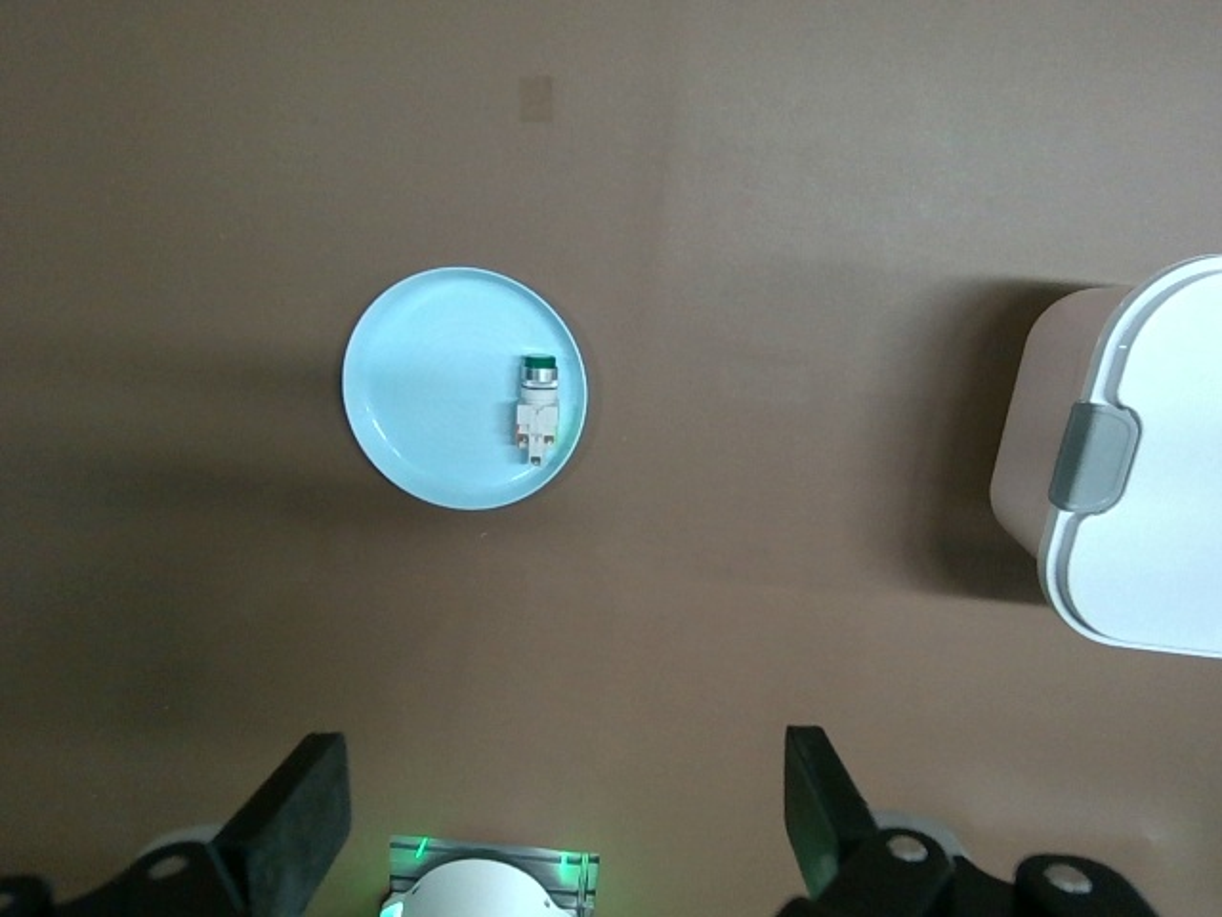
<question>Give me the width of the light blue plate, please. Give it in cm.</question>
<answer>Roughly 18.9 centimetres.</answer>
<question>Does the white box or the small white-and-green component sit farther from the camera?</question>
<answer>The small white-and-green component is more distant.</answer>
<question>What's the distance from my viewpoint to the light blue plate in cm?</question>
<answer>Depth: 57.5 centimetres.</answer>
